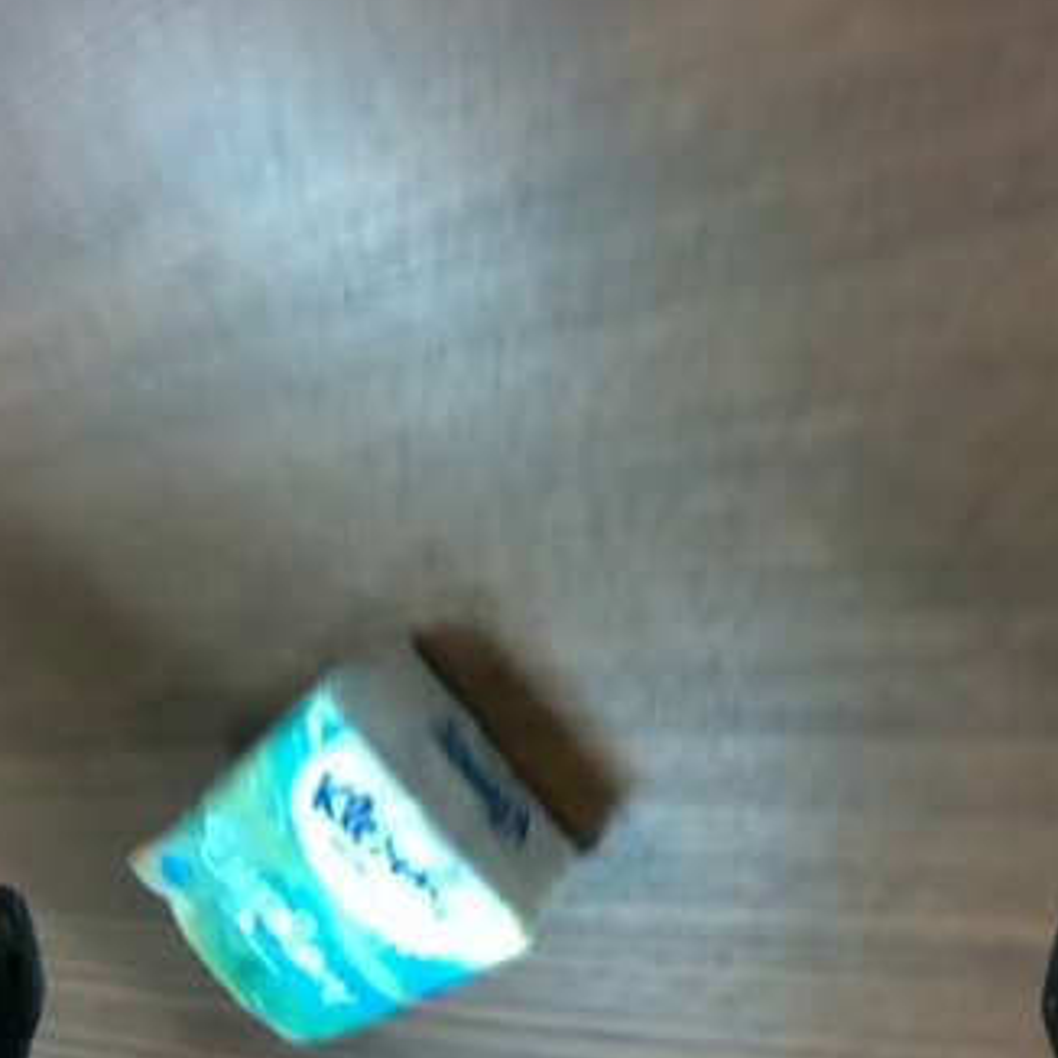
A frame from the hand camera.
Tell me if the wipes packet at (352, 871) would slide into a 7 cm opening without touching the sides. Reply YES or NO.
YES

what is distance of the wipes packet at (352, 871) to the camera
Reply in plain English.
The camera sees the wipes packet at (352, 871) at a depth of 16.4 cm.

